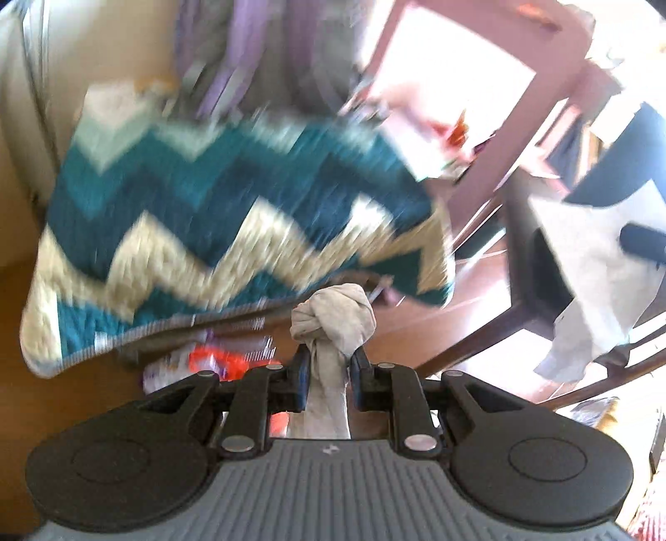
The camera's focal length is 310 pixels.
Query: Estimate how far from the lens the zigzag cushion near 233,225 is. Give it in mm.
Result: 356
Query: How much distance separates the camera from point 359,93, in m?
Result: 0.521
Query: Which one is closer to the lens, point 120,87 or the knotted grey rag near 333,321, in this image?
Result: knotted grey rag near 333,321
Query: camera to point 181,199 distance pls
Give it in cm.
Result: 35.7
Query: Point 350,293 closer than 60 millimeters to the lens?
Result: No
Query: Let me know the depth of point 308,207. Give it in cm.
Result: 40.4
